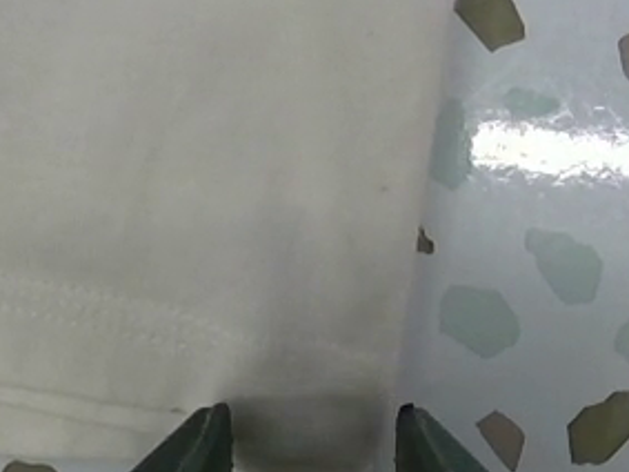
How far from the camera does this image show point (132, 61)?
5.32 inches

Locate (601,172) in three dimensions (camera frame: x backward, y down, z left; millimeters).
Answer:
(-143, -10, -46)

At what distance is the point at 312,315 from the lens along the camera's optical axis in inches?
5.84

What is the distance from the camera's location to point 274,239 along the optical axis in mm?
144

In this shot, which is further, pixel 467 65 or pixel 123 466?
pixel 123 466

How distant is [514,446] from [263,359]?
0.166 ft

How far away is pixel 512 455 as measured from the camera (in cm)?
16.2

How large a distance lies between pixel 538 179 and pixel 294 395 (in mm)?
56

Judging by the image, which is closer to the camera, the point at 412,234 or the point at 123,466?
the point at 412,234

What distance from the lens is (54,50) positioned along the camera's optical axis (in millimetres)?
135

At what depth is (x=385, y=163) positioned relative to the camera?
13.9 centimetres

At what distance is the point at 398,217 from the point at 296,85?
26mm

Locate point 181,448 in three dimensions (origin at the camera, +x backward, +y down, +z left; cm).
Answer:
(-12.1, 3.0, 1.9)

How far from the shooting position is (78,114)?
13.8 centimetres

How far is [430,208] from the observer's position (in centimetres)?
14.5

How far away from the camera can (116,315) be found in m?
0.15

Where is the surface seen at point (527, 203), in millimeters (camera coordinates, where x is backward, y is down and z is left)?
(-145, -5, -35)

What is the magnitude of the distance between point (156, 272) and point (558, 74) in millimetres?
72

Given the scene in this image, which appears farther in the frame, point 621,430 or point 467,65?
point 621,430

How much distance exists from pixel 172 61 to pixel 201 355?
50 millimetres

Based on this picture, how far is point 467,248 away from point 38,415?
0.271ft
